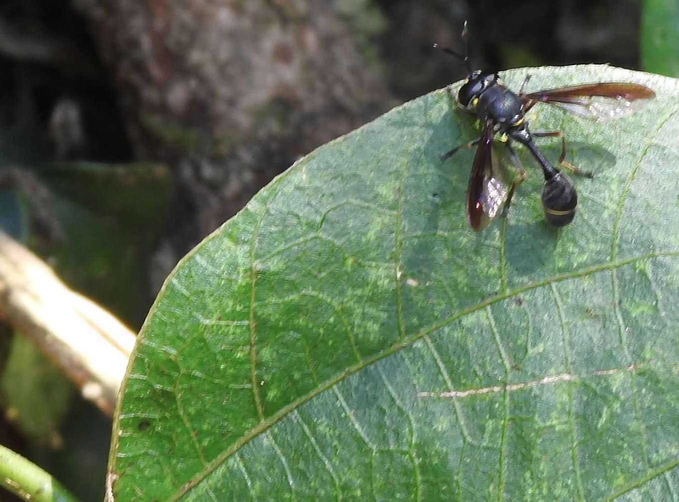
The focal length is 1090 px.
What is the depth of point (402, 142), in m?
0.09
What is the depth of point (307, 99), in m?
0.13
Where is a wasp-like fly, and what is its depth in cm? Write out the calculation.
Pixel: (516, 128)
Edge pixels: (469, 175), (636, 83)
Apparent size = sqrt((636 - 469)^2 + (175 - 83)^2) = 191 px
Real size ≈ 1.6 cm
Depth = focal length * real size / apparent size = 1090 * 1.6 / 191 = 9.1 cm
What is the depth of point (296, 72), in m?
0.13
